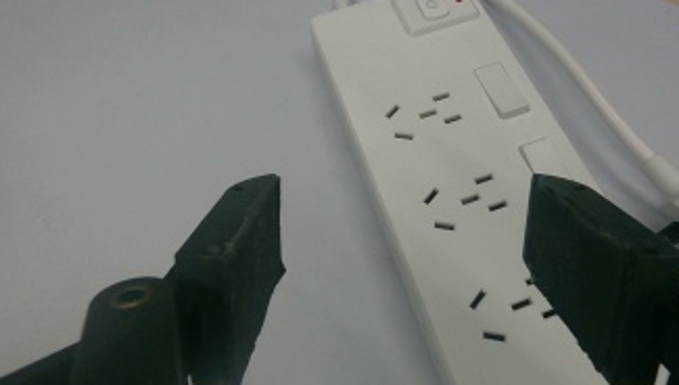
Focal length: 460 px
<question>Quick check: how far is the surface at (30, 250) from the white power strip at (443, 168)?</question>
<answer>19.5 cm.</answer>
<question>Quick check: how far is the surface at (266, 13) from the surface at (122, 170)?</question>
<answer>12.1 cm.</answer>
<question>Quick check: how far is the surface at (397, 208) from the surface at (168, 28)?</question>
<answer>18.6 cm.</answer>
<question>Quick check: how far is the surface at (469, 11) from the surface at (30, 273)?</question>
<answer>24.2 cm.</answer>
<question>Say which is nearer to the lens: the surface at (30, 273) or the surface at (397, 208).</question>
<answer>The surface at (397, 208).</answer>
<question>Note to self: check how much farther the surface at (122, 170) is from the camera than the white power strip at (443, 168).</question>
<answer>4.5 cm.</answer>
<question>Where along the depth axis is the surface at (30, 250), counting from the camera?</question>
<answer>22.0 cm.</answer>
